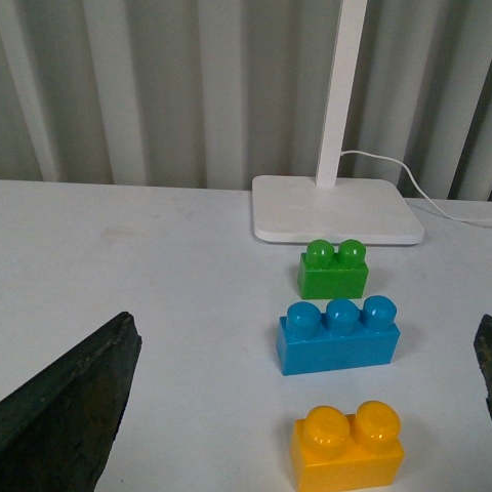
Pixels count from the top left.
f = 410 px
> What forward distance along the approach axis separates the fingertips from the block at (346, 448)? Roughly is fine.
7 cm
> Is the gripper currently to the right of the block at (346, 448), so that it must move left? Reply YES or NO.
NO
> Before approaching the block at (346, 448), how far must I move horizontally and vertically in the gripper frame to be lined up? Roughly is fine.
4 cm to the right; 15 cm down
